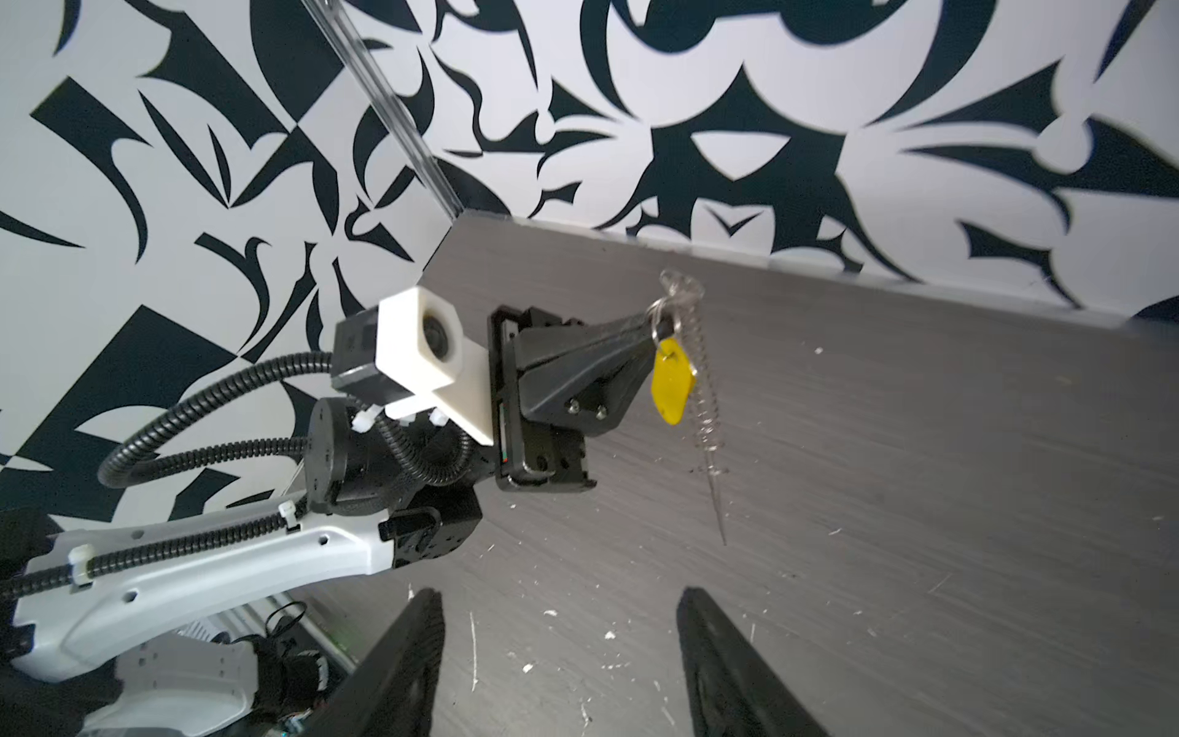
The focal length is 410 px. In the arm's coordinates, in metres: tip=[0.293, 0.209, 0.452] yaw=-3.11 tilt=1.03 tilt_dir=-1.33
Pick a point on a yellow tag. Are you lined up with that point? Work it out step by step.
Yellow tag: at (673, 377)
Where the gripper would land if lowered straight down: (690, 621)
Error right in the image: about 0.030 m (measured parallel to the ground, though from here the point appears left of the landing spot)
Error up in the image: about 0.093 m
Image right, in the arm's axes = (cos(yaw), sin(yaw)) = (cos(-3.11), sin(-3.11)) = (-1.000, -0.032)
Image up, in the arm's axes = (-sin(yaw), cos(yaw)) = (0.032, -1.000)
Move = error right * image right + error up * image up = 0.030 * (-1.000, -0.032) + 0.093 * (0.032, -1.000) = (-0.027, -0.094) m
New position = tip + move = (0.293, 0.209) + (-0.027, -0.094) = (0.266, 0.115) m
Distance to move = sqrt((-0.027)^2 + (-0.094)^2) = 0.098 m
Lined up (within 0.02 m)? 0.098 >= 0.02, so no
